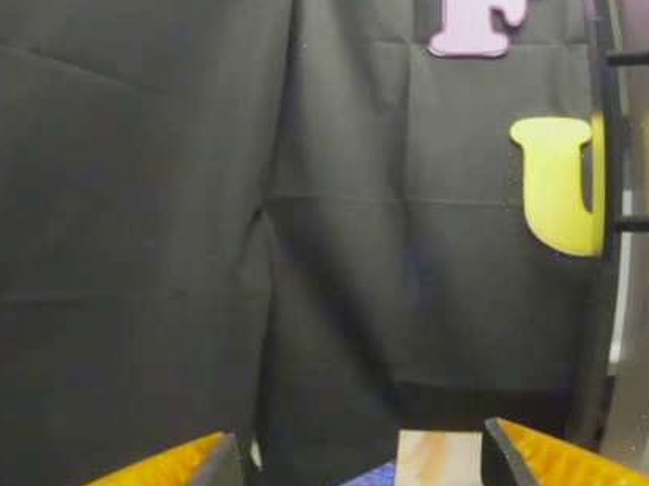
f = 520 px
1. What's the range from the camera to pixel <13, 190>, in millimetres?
640
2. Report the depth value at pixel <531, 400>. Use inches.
39.1
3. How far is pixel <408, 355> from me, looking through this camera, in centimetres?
110.2
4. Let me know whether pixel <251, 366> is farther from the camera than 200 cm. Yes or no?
No.
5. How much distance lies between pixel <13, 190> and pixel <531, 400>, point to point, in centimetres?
107.8
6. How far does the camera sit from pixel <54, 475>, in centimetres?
69.4
